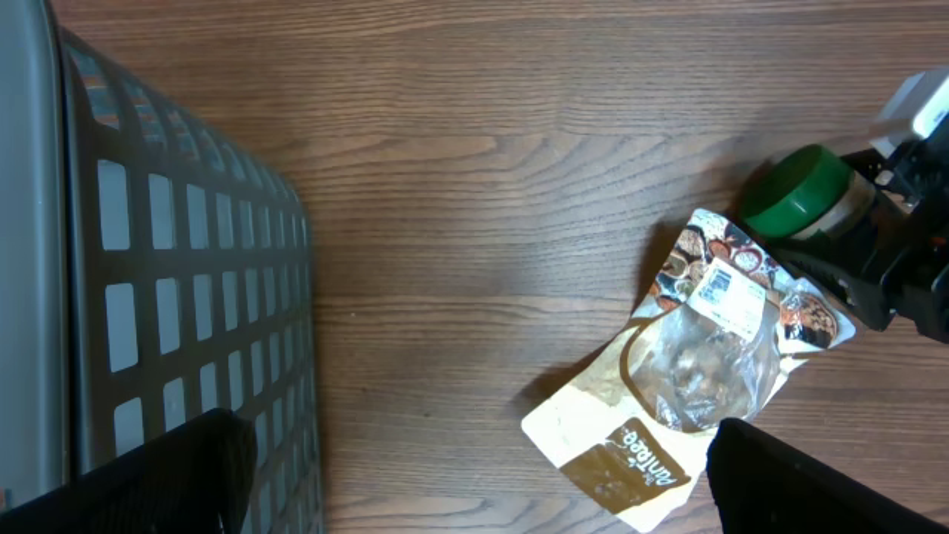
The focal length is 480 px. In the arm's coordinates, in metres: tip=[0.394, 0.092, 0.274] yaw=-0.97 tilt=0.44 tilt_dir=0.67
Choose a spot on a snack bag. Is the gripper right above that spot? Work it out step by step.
Snack bag: at (697, 364)
Spot straight below the gripper: (487, 305)
Error right in the image ≈ 0.148 m
Error up in the image ≈ -0.037 m
Image right, in the arm's axes = (cos(yaw), sin(yaw)) = (cos(-0.97), sin(-0.97)) = (0.565, -0.825)
Image up, in the arm's axes = (-sin(yaw), cos(yaw)) = (0.825, 0.565)
Move = error right · image right + error up · image up = 0.148 · (0.565, -0.825) + (-0.037) · (0.825, 0.565) = (0.053, -0.143) m
New position = tip + move = (0.394, 0.092) + (0.053, -0.143) = (0.447, -0.051) m
Length of the move = √(0.053² + (-0.143)²) = 0.153 m
Lined up (within 0.02 m)? 0.153 ≥ 0.02, so no
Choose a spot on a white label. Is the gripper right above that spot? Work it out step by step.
White label: at (727, 298)
Spot straight below the gripper: (487, 305)
Error right in the image ≈ 0.161 m
Error up in the image ≈ 0.010 m
Image right, in the arm's axes = (cos(yaw), sin(yaw)) = (cos(-0.97), sin(-0.97)) = (0.565, -0.825)
Image up, in the arm's axes = (-sin(yaw), cos(yaw)) = (0.825, 0.565)
Move = error right · image right + error up · image up = 0.161 · (0.565, -0.825) + 0.010 · (0.825, 0.565) = (0.099, -0.127) m
New position = tip + move = (0.394, 0.092) + (0.099, -0.127) = (0.493, -0.035) m
Length of the move = √(0.099² + (-0.127)²) = 0.161 m
Lined up (within 0.02 m)? 0.161 ≥ 0.02, so no
